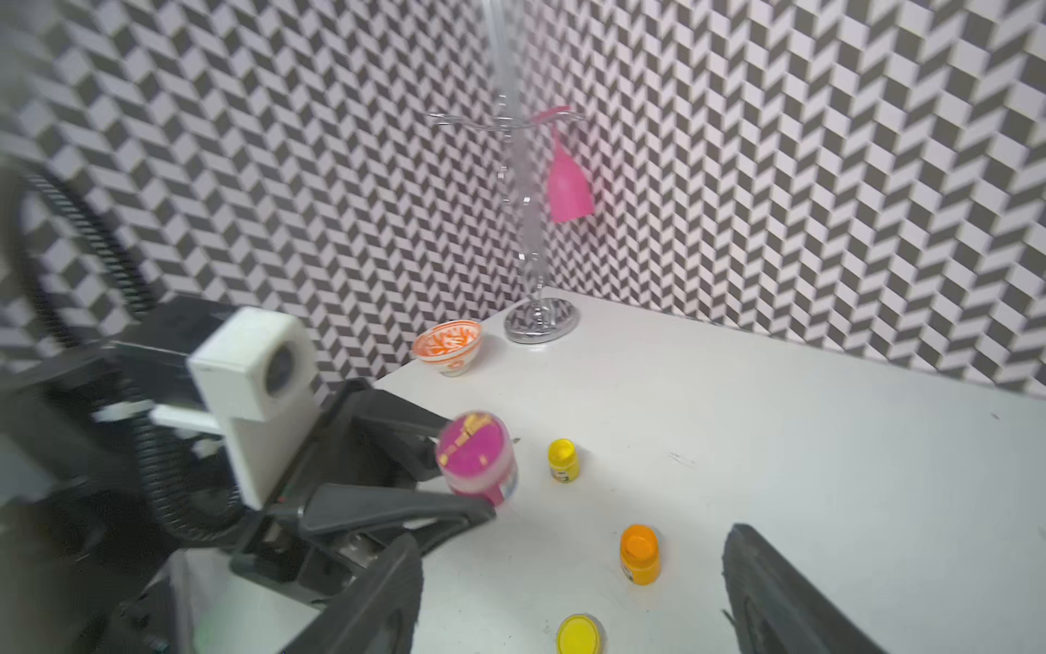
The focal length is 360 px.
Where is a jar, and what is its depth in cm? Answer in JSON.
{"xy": [478, 456], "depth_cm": 16.2}
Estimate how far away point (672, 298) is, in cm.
67.4
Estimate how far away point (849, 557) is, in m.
0.30
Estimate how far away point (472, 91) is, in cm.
70.5
